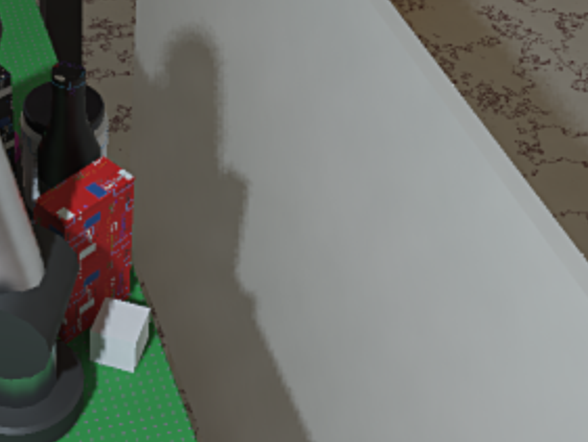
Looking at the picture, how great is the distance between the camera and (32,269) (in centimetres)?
81.8

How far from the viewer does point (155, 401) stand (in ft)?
3.212

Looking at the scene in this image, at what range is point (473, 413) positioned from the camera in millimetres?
1028

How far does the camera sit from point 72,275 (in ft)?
2.876

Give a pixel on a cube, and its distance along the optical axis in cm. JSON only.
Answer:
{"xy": [120, 334], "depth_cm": 97.3}

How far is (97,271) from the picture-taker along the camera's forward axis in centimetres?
98.4

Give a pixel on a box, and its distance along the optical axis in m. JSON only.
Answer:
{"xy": [95, 237], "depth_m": 0.949}

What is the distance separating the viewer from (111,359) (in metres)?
0.991
